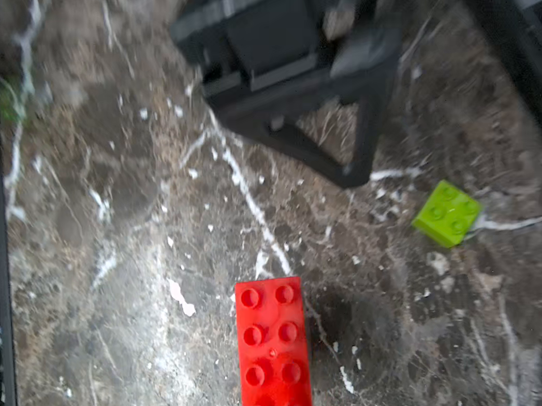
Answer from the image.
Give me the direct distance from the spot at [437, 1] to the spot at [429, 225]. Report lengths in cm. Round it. Approx. 18 cm
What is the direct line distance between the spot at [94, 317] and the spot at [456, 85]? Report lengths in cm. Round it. Approx. 33 cm
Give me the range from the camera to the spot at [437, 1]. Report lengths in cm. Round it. Approx. 30 cm
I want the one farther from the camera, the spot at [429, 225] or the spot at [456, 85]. The spot at [456, 85]
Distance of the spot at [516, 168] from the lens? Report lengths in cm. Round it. Approx. 26 cm
